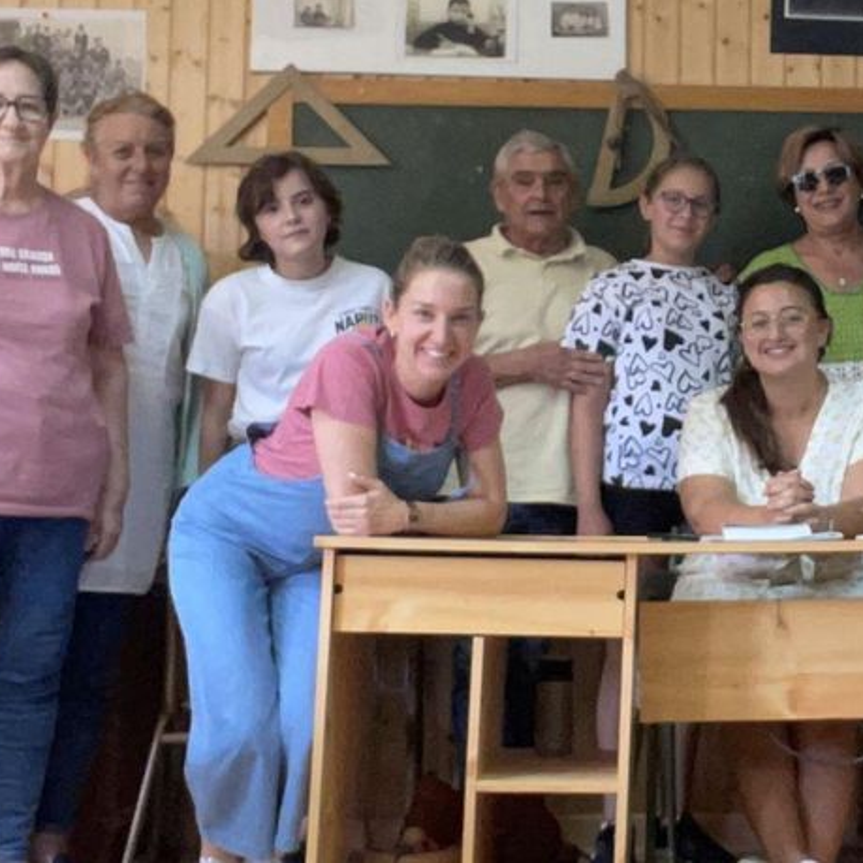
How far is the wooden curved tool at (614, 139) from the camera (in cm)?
407.0
